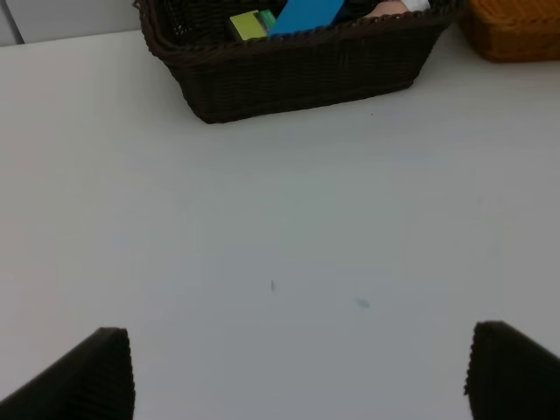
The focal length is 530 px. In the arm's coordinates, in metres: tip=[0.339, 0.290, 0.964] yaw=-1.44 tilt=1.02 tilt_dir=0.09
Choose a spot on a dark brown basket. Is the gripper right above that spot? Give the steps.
Dark brown basket: pixel (297, 73)
Spot straight below the gripper: below the image
Error right in the image ≈ 0.025 m
Error up in the image ≈ 0.341 m
Image right, in the arm's axes = (cos(yaw), sin(yaw)) = (cos(-1.44), sin(-1.44)) = (0.130, -0.991)
Image up, in the arm's axes = (-sin(yaw), cos(yaw)) = (0.991, 0.130)
Move = error right * image right + error up * image up = 0.025 * (0.130, -0.991) + 0.341 * (0.991, 0.130) = (0.341, 0.020) m
New position = tip + move = (0.339, 0.290) + (0.341, 0.020) = (0.680, 0.310) m
Distance to move = sqrt(0.341^2 + 0.020^2) = 0.342 m
Lined up (within 0.02 m)? 0.342 >= 0.02, so no
